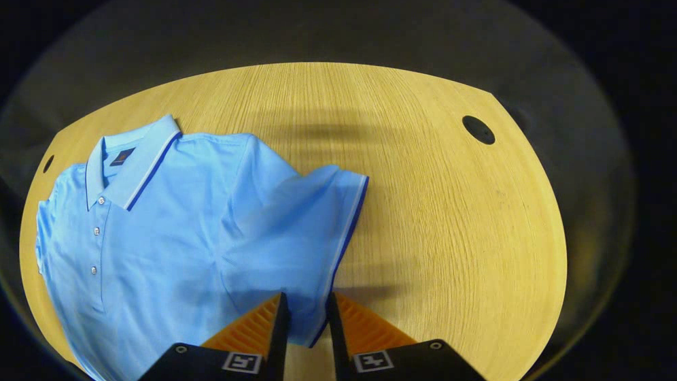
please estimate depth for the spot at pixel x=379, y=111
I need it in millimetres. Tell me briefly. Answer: It's 215 millimetres away.
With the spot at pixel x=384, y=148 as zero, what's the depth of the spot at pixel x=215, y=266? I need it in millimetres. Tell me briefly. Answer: That's about -60 millimetres.
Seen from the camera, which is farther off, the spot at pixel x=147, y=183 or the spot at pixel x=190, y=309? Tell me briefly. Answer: Probably the spot at pixel x=147, y=183.
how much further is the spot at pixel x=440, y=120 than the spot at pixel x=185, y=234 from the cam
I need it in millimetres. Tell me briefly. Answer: Just about 88 millimetres.
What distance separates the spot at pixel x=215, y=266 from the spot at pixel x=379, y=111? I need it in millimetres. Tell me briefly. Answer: 222 millimetres
